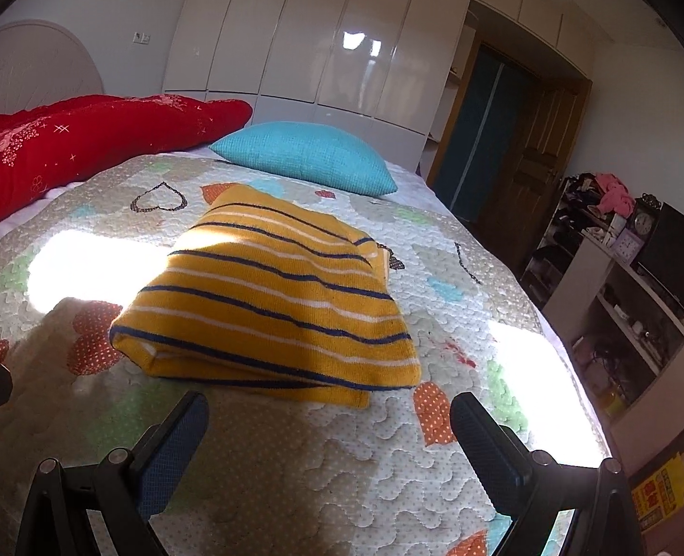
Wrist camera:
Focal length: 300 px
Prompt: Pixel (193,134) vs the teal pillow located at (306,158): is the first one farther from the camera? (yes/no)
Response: Yes

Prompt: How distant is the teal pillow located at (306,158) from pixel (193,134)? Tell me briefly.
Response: roughly 460 millimeters

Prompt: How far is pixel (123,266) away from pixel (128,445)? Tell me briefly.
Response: Just about 210 millimeters.

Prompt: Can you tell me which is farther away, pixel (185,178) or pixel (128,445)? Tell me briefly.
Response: I'd go with pixel (185,178).

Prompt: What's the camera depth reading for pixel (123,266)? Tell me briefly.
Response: It's about 256 millimeters away.

